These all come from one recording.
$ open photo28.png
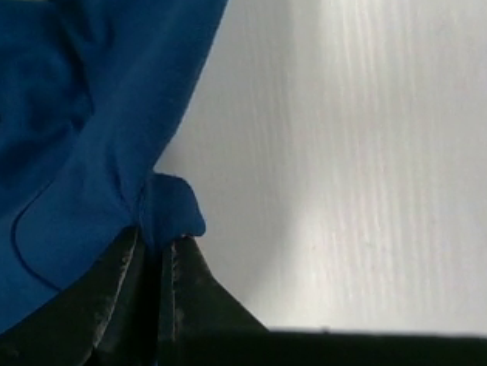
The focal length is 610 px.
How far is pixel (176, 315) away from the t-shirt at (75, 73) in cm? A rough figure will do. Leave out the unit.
16
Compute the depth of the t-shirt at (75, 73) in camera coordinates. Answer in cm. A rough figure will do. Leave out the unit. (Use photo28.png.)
22
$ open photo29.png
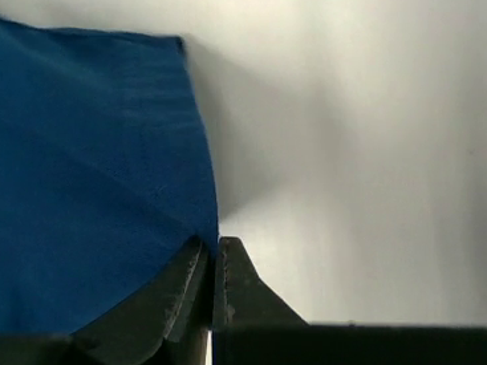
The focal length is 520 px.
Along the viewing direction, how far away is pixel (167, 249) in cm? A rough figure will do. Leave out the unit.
19
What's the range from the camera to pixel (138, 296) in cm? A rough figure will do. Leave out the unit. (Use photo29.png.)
10
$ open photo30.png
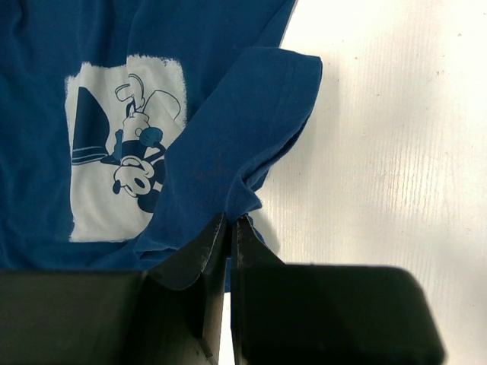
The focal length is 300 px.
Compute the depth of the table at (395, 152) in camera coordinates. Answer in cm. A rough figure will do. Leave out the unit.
28
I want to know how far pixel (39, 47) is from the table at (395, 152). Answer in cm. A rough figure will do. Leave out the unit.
37
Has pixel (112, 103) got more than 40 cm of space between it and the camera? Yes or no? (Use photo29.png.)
no
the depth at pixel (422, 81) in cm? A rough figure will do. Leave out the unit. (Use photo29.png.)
19
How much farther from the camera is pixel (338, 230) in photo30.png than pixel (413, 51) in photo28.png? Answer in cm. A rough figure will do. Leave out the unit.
8
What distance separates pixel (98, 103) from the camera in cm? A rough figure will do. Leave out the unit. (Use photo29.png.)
20
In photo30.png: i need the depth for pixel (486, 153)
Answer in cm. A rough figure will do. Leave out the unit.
27
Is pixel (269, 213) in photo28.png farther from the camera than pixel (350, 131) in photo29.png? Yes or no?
yes
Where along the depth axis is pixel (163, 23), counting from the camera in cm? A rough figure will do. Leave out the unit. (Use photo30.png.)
29
